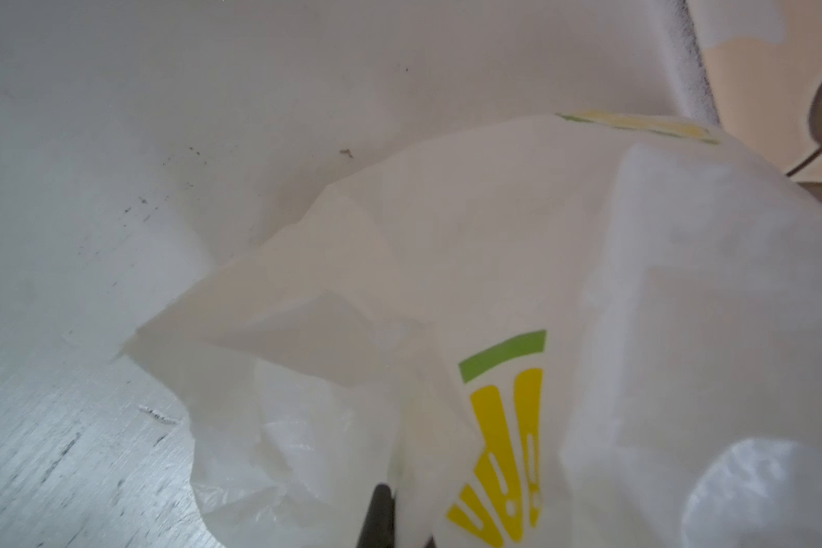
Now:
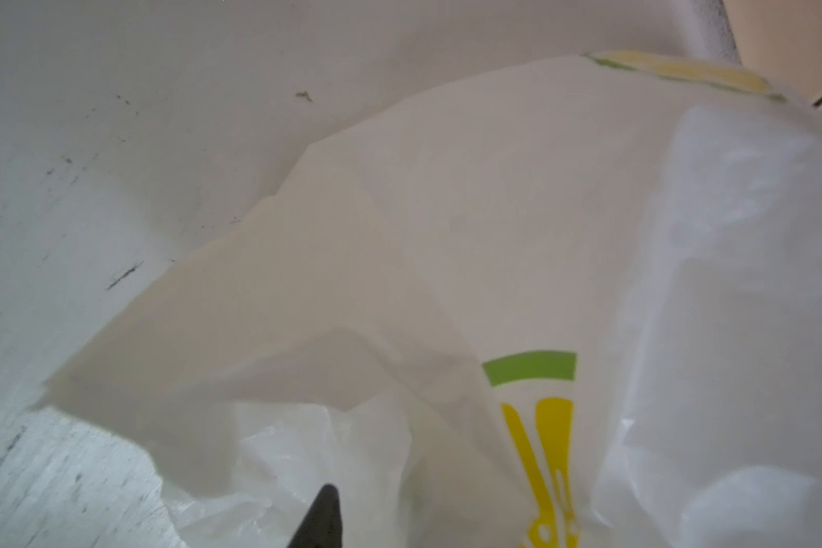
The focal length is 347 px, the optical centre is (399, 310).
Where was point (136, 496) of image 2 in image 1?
[169, 502]
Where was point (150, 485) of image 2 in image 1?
[182, 493]
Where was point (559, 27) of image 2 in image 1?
[567, 99]
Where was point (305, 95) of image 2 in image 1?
[347, 152]
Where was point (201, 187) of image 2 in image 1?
[252, 227]
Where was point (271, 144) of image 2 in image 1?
[315, 192]
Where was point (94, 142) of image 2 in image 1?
[167, 186]
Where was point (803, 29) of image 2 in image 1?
[777, 110]
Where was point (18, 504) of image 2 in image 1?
[65, 505]
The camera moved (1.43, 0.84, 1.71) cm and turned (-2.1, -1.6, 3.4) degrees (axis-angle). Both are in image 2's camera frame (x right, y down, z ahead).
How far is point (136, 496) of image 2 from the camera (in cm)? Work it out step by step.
In image 1: (169, 502)
Lens distortion: small, but non-square pixels can throw off triangulation
Depth ≈ 13.9 cm
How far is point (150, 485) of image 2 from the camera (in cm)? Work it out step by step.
In image 1: (182, 493)
Lens distortion: small, but non-square pixels can throw off triangulation
Depth ≈ 14.0 cm
